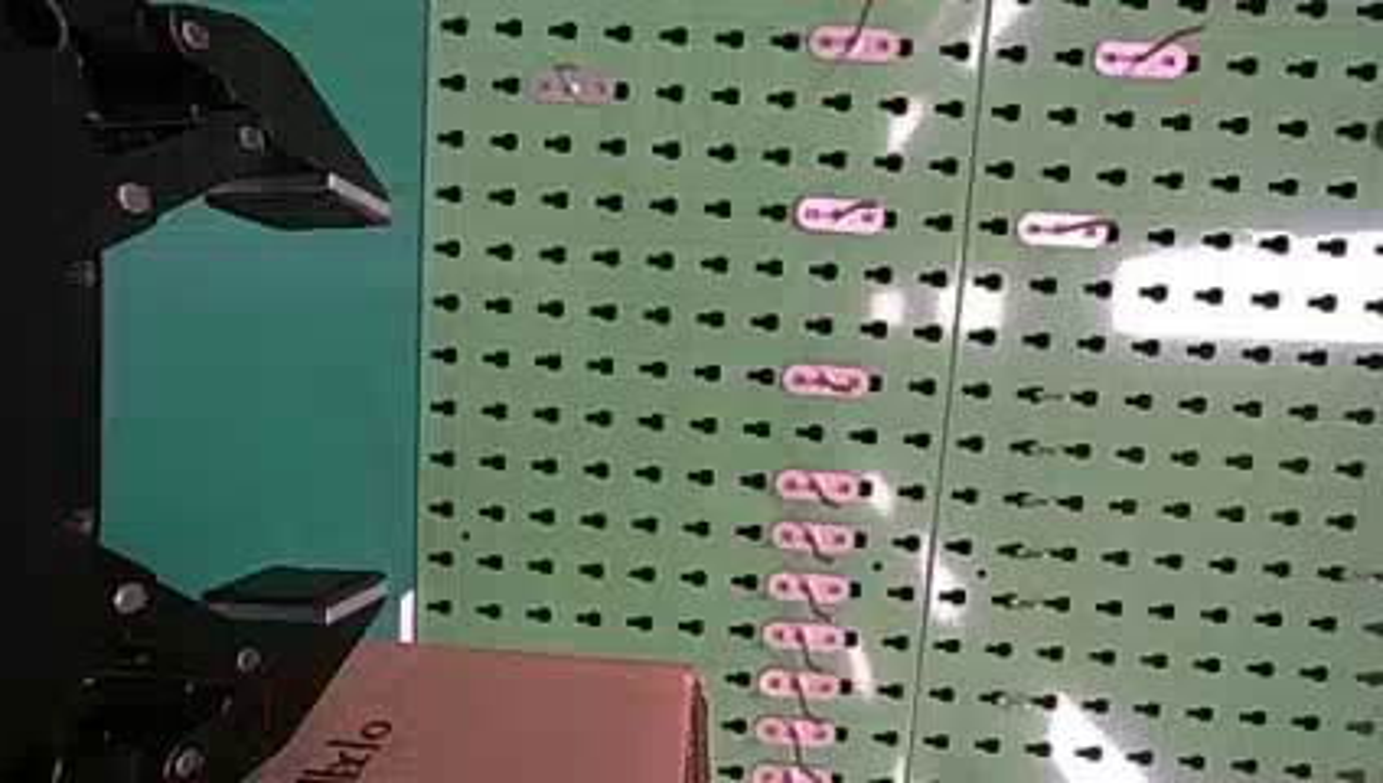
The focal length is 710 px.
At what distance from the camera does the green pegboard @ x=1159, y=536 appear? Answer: Approximately 647 millimetres
